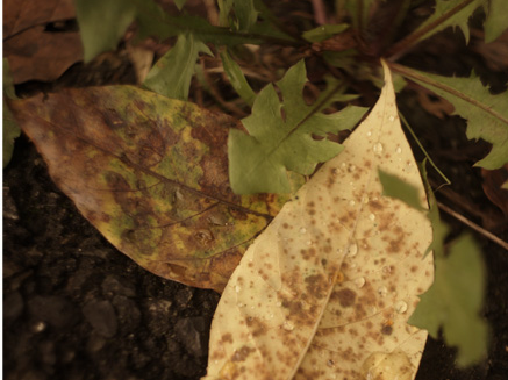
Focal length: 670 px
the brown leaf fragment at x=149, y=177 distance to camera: 14.0 centimetres
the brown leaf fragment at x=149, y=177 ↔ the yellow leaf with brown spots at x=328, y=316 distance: 4.7 centimetres
